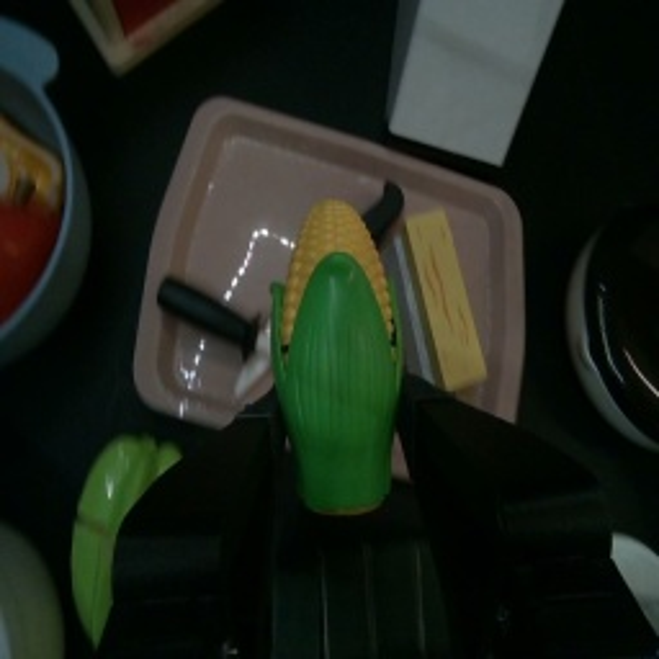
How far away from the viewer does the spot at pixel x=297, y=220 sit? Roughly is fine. Looks like 29 centimeters.
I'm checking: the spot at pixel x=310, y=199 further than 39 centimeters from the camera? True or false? False
